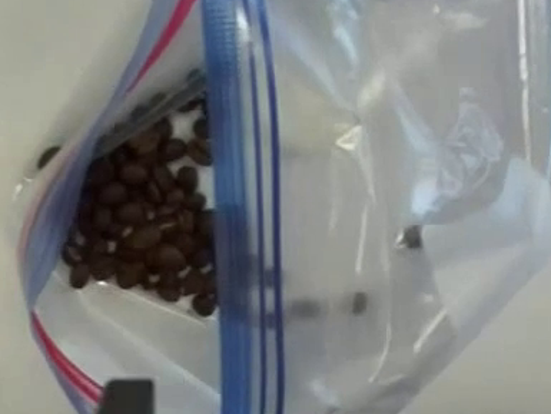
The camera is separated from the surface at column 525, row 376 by 18 in.
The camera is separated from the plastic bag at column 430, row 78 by 12 in.
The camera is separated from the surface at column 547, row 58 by 11 in.
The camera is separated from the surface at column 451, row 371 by 17 in.
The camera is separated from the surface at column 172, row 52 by 14 in.
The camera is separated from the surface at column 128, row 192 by 14 in.
